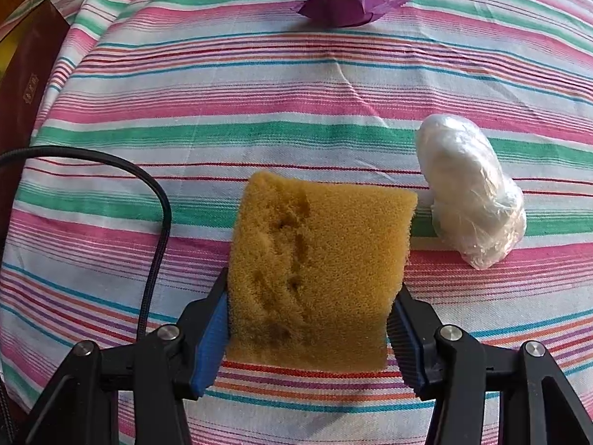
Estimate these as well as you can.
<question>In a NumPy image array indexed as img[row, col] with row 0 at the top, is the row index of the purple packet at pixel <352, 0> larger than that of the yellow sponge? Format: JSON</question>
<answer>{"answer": "no"}</answer>
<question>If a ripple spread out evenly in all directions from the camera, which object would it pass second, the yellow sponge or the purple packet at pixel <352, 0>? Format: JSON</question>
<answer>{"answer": "the purple packet"}</answer>
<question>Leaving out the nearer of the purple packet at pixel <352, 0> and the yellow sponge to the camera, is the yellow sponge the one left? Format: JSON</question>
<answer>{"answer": "no"}</answer>
